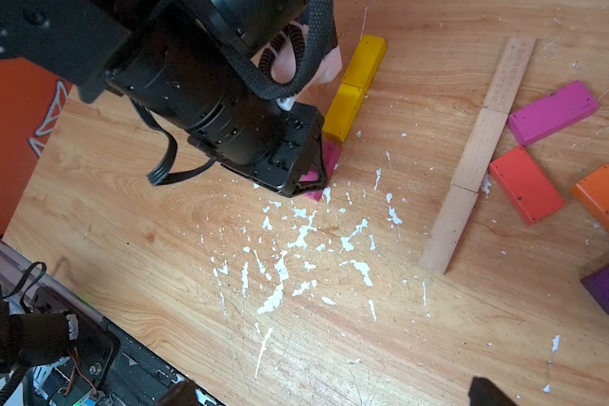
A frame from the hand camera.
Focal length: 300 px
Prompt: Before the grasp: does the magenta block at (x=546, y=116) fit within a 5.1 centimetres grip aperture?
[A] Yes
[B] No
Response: [A]

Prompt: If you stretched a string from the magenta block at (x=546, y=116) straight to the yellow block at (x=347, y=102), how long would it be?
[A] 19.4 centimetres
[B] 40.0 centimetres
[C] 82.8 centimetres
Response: [A]

